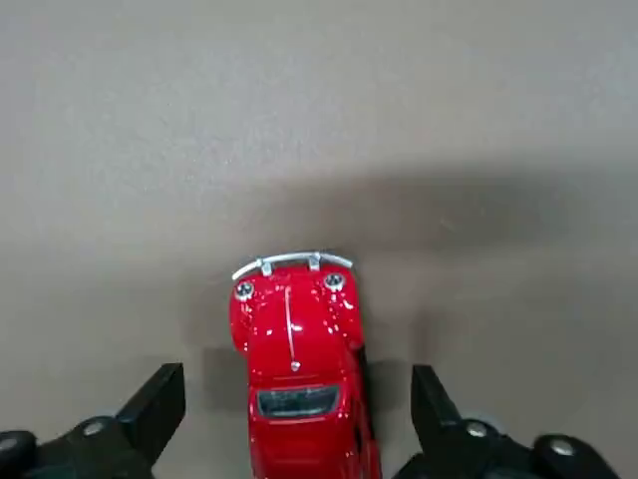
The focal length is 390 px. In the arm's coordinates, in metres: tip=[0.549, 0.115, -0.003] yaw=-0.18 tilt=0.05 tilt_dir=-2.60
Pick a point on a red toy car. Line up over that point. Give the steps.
Red toy car: pixel (297, 359)
Where the gripper would land: (300, 370)
Error right in the image ≈ 0.003 m
Error up in the image ≈ 0.020 m
Image right, in the arm's axes = (cos(yaw), sin(yaw)) = (cos(-0.18), sin(-0.18)) = (0.984, -0.179)
Image up, in the arm's axes = (-sin(yaw), cos(yaw)) = (0.179, 0.984)
Move = error right · image right + error up · image up = 0.003 · (0.984, -0.179) + 0.020 · (0.179, 0.984) = (0.007, 0.019) m
New position = tip + move = (0.549, 0.115) + (0.007, 0.019) = (0.556, 0.134) m
Length of the move = √(0.007² + 0.019²) = 0.02025 m
Already lined up (within 0.02 m)? 0.02025 ≥ 0.02, so no
